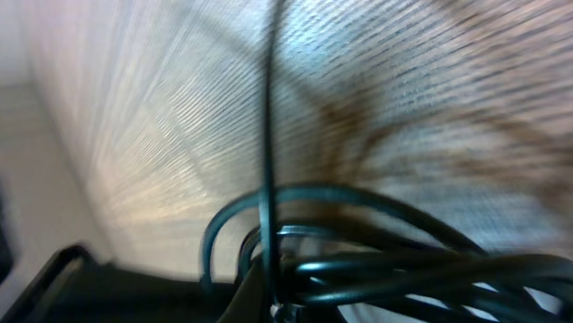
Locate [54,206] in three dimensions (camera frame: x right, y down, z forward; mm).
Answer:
(-535, 104, 681)

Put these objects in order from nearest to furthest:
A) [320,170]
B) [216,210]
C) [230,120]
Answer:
[320,170] < [230,120] < [216,210]

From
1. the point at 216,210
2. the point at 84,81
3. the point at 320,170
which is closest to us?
the point at 320,170

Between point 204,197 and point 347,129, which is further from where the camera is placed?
point 204,197

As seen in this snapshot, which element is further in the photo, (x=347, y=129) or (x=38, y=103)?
(x=38, y=103)

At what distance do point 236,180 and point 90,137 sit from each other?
0.357m

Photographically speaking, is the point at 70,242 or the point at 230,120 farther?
the point at 70,242

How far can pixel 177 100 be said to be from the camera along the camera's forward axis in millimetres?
197

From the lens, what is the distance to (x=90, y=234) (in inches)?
27.94

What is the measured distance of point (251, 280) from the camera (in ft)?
0.246

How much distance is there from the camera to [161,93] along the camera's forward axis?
0.211 meters

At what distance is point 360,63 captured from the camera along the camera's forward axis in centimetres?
9.8

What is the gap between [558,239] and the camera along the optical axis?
3.02 inches

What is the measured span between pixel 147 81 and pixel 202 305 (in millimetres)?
172

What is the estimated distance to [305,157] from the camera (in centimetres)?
13.2

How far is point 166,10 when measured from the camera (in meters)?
0.168

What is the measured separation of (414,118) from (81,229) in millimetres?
824

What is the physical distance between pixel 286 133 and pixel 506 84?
0.271 ft

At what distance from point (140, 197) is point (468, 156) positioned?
34.6cm

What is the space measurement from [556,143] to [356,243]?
7.7 cm

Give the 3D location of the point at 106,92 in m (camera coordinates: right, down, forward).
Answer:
(-0.180, -0.070, 0.298)

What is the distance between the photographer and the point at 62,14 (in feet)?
1.028

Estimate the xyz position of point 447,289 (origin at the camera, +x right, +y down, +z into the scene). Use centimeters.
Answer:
(4.3, 3.4, 8.0)
